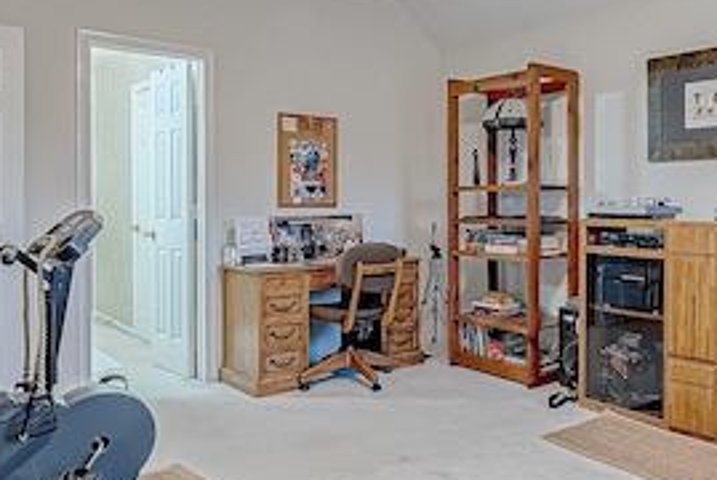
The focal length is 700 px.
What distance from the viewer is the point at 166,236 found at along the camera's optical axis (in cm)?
559

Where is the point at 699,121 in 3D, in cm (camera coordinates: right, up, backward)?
(201, 70, -378)

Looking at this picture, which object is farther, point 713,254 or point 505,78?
point 505,78

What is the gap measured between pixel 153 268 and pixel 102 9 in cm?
204

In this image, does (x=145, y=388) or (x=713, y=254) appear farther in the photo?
(x=145, y=388)

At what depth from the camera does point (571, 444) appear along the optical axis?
3350 millimetres

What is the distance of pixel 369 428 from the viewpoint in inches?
151

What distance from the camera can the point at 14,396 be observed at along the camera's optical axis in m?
2.21

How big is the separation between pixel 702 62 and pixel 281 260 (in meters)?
3.05

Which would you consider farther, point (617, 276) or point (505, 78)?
point (505, 78)

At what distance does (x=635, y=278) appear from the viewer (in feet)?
12.0

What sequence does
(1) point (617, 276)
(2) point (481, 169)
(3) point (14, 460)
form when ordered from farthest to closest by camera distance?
(2) point (481, 169) > (1) point (617, 276) > (3) point (14, 460)

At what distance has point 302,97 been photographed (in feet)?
17.3

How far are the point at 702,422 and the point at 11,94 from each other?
4.01 m

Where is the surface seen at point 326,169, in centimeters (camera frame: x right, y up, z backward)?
(-18, 53, -540)

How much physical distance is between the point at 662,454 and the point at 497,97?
303cm

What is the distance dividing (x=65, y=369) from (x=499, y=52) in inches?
140

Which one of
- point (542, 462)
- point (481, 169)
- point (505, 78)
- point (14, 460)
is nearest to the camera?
point (14, 460)

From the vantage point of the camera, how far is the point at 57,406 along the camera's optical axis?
2.21m

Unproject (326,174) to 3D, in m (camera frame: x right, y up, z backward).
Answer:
(-0.18, 0.49, -5.40)

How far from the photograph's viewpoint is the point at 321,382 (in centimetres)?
481

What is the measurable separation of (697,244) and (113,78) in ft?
17.7

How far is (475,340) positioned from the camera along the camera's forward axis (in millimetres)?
4999
